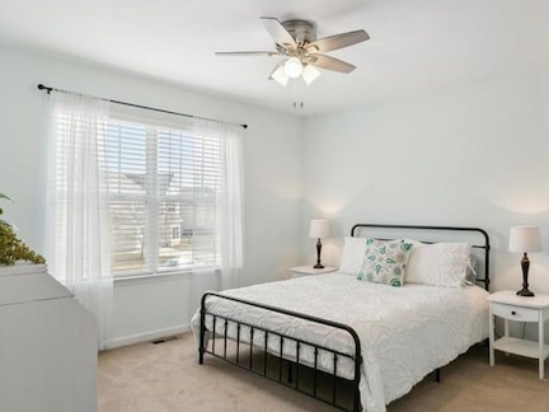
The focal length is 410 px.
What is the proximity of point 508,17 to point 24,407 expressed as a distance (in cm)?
316

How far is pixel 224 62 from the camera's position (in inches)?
140

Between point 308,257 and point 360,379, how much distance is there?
3182 mm

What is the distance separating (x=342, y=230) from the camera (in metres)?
5.06

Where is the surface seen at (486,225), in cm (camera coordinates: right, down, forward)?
(205, 19, 387)

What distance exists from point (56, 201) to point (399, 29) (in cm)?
300

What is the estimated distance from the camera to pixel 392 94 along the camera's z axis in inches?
173

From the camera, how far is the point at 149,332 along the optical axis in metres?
4.09

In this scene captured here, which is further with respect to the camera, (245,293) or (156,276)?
(156,276)

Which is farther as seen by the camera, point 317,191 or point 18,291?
point 317,191

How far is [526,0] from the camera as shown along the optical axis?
93.5 inches

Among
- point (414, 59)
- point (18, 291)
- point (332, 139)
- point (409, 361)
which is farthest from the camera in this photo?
point (332, 139)

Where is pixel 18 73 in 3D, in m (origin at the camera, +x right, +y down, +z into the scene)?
(-2.03, -1.05, 3.42)

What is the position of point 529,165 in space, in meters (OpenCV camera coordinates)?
(2.29, -0.36, 3.61)

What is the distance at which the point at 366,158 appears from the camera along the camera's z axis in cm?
484

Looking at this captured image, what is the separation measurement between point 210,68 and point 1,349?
3.01 m

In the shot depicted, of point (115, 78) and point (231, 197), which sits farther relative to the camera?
point (231, 197)

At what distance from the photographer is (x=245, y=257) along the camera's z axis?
193 inches

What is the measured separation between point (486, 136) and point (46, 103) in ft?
13.0

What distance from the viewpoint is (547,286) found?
3.40 meters

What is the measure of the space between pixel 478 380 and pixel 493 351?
52 centimetres

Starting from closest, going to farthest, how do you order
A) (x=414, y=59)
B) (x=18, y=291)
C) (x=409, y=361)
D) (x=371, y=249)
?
(x=18, y=291) < (x=409, y=361) < (x=414, y=59) < (x=371, y=249)

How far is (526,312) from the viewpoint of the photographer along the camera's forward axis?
3093 millimetres
